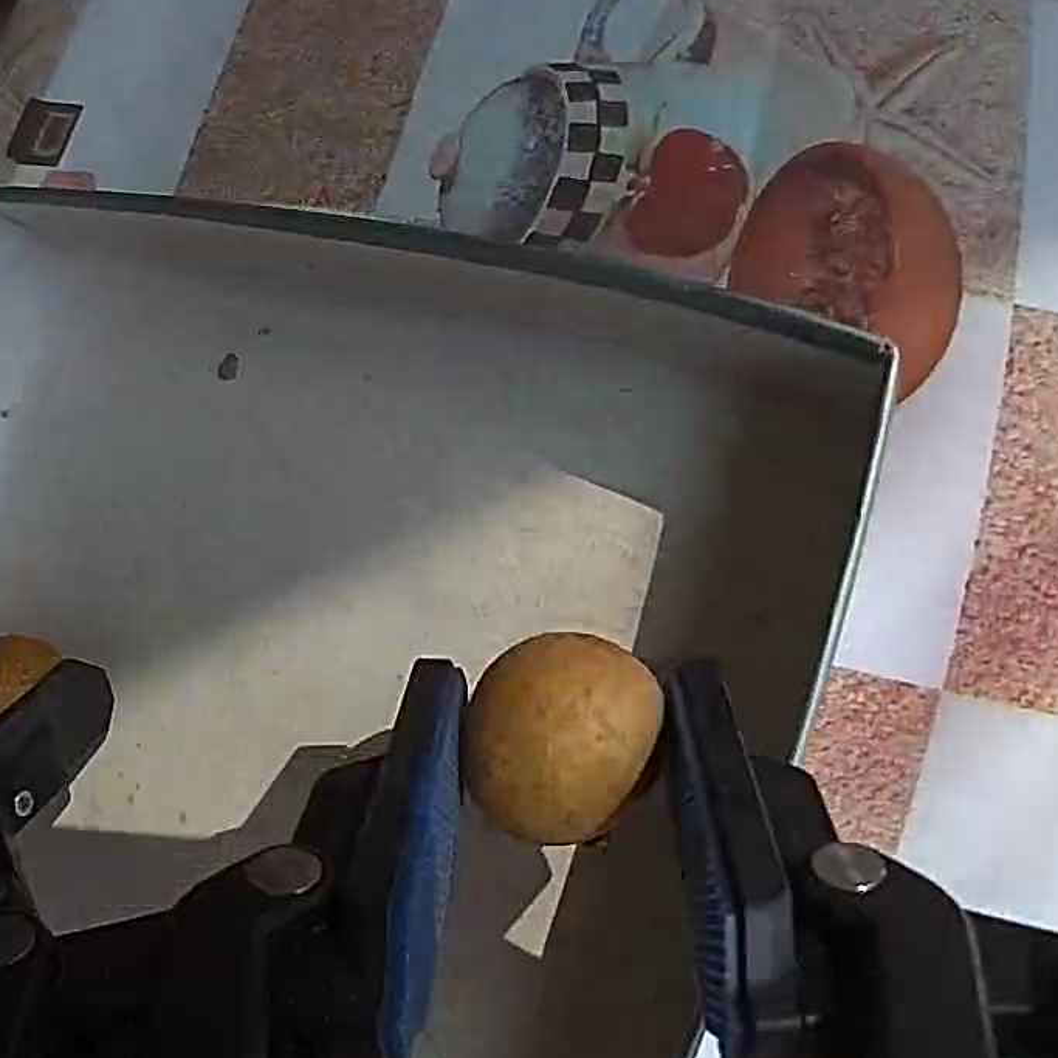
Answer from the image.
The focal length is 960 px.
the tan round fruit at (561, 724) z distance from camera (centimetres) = 11
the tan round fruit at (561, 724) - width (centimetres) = 2
